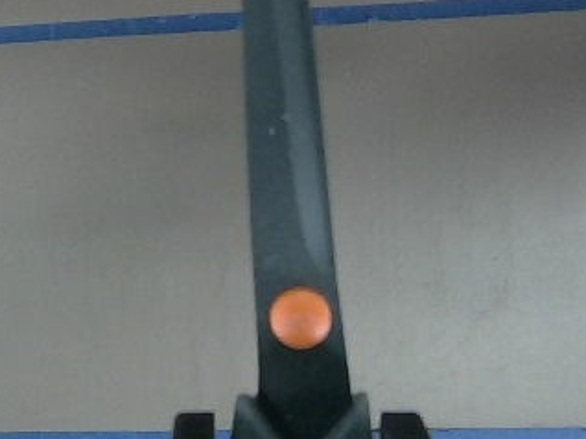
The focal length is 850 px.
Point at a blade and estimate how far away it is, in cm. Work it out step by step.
Position in the image: (304, 390)
Endpoints: (246, 123), (320, 118)
Span in pixels = sqrt((320 - 246)^2 + (123 - 118)^2) = 74 px
Real span: about 1.2 cm
Distance = focal length * real span / span in pixels = 850 * 1.2 / 74 = 13.8 cm
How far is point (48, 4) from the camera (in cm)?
49.0
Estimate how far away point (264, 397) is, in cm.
14.6
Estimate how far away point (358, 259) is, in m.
0.483
